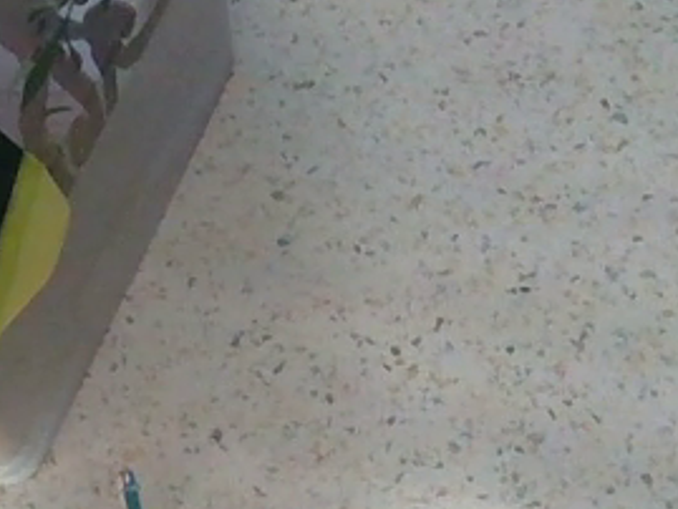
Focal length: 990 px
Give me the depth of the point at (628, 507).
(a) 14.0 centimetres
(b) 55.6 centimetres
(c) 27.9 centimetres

c

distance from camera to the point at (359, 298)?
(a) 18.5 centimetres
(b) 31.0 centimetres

b

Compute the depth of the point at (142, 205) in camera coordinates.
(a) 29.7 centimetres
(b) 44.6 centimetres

a

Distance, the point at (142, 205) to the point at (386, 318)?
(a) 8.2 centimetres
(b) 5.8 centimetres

a

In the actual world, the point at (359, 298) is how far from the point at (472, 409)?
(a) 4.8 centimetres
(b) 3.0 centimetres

a

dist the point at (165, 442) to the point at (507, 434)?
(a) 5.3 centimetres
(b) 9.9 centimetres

b

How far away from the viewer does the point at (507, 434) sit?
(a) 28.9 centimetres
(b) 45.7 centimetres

a

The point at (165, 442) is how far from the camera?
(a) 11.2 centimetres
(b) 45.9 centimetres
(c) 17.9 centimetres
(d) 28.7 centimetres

d

